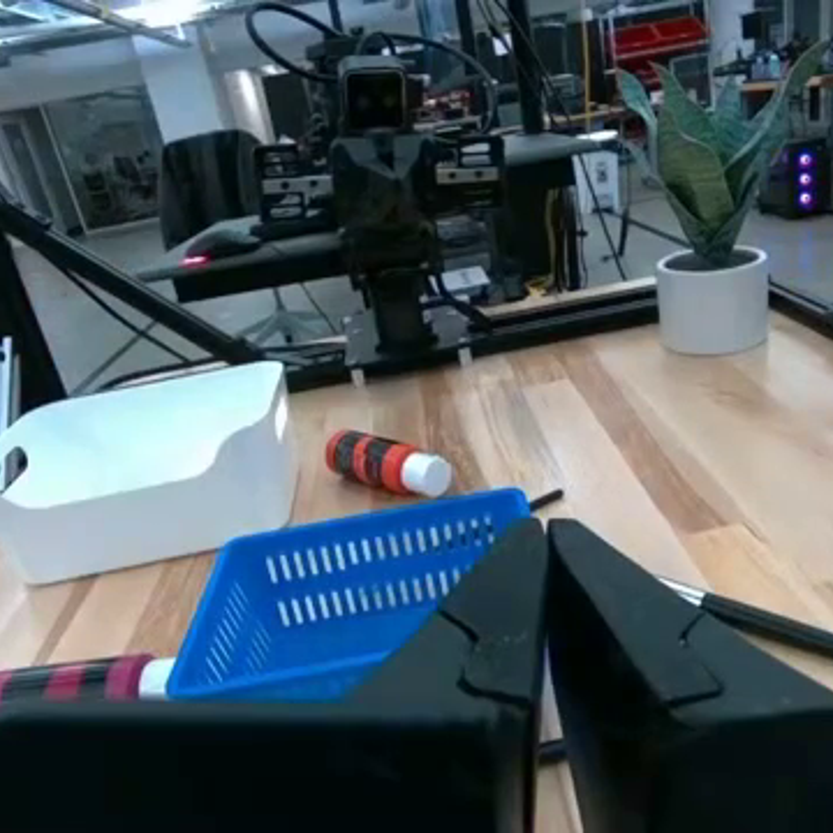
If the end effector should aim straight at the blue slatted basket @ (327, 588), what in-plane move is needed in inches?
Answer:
Left 3.4 inches; down 6.3 inches.
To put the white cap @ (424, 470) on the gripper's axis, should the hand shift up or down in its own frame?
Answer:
Down.
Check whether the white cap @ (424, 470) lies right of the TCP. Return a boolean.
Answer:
False
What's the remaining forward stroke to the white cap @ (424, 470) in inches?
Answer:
Approximately 13.7 inches.
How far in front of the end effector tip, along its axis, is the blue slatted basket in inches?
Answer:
Approximately 9.3 inches.
